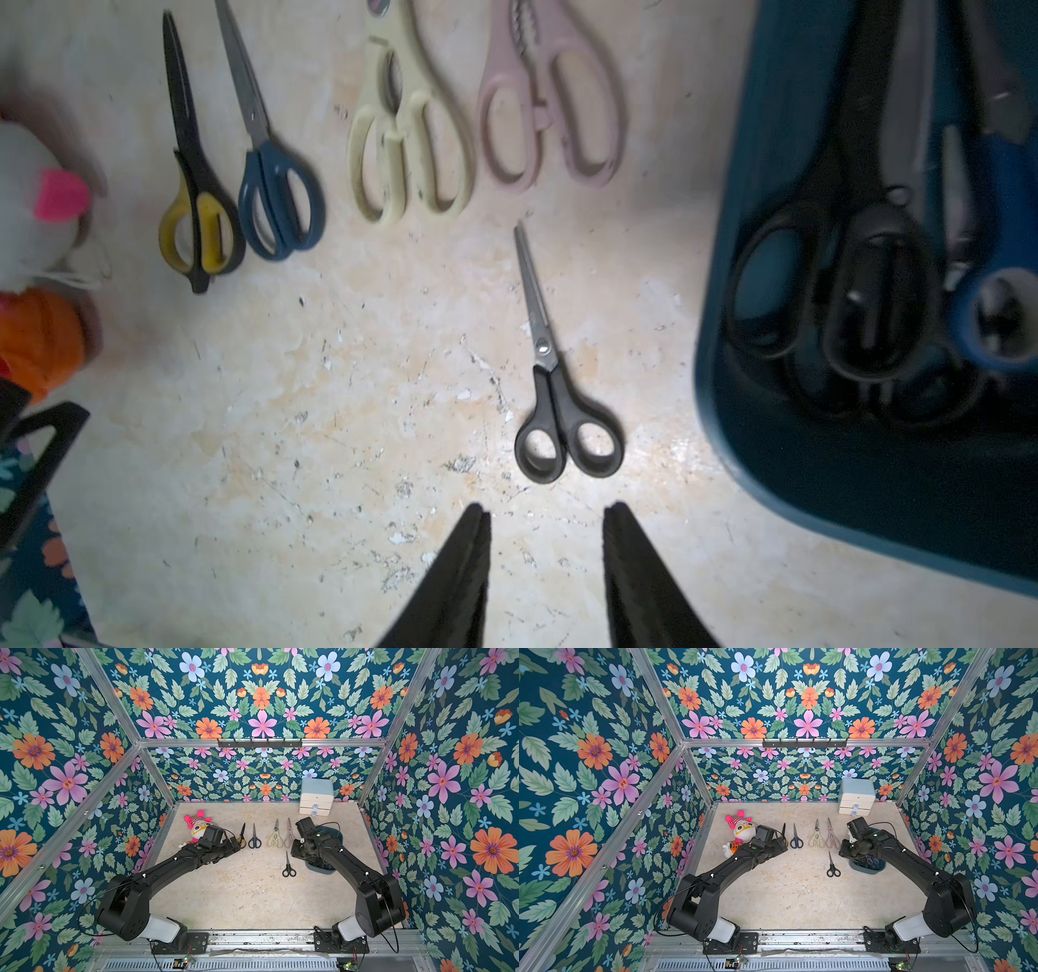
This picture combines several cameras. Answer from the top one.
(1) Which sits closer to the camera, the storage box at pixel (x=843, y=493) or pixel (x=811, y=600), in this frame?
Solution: the storage box at pixel (x=843, y=493)
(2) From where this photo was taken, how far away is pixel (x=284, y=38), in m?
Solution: around 0.226 m
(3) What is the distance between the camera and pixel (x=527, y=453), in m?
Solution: around 0.224 m
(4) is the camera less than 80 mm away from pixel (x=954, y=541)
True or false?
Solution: false
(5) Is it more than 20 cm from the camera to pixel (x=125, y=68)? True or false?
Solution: true
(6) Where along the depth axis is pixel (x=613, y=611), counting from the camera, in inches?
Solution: around 3.3 in
